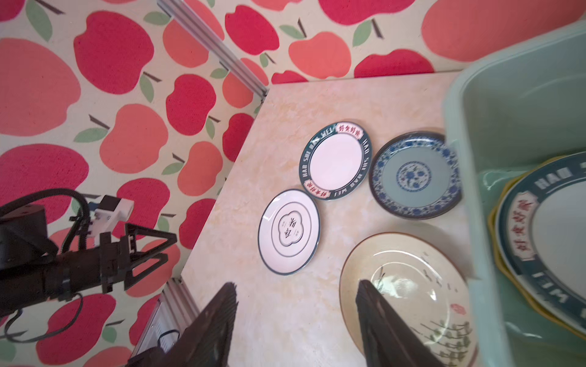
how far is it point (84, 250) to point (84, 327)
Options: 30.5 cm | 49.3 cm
49.3 cm
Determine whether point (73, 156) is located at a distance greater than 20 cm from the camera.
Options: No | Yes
Yes
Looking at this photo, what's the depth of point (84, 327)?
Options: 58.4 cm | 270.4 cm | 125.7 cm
58.4 cm
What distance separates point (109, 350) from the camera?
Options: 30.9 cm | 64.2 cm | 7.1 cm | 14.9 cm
64.2 cm
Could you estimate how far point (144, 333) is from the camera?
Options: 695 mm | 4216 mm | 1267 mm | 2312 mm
695 mm
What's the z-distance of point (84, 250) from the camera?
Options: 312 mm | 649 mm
312 mm
